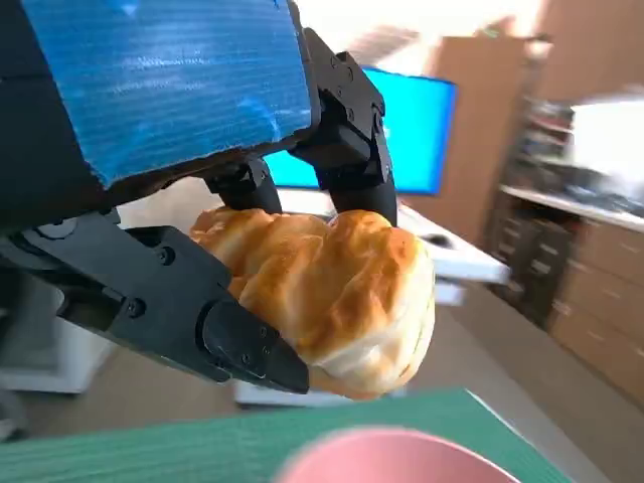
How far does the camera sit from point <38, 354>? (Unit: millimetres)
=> 1273 millimetres
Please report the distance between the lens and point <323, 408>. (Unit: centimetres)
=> 46.5 centimetres
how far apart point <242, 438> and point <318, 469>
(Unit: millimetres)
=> 159 millimetres
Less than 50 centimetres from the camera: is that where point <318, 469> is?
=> yes
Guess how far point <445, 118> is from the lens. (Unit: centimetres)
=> 122.8 centimetres
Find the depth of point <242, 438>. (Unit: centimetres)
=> 39.5 centimetres
